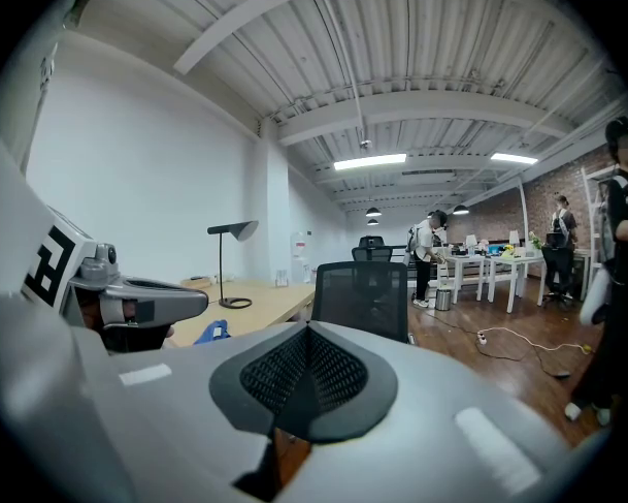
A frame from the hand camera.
<question>Measure how far the cloth at x=213, y=333 and the chair at x=361, y=295 are from each other. Tell me briefly.</question>
<answer>Roughly 67cm in a straight line.</answer>
<question>Estimate the true distance between pixel x=362, y=185 and pixel x=254, y=158. Tell me briefly.</question>
<answer>Looks like 365cm.</answer>
<question>between the chair at x=361, y=295 and the cloth at x=213, y=333 which is further from camera
Tell me briefly.</question>
<answer>Looks like the chair.</answer>
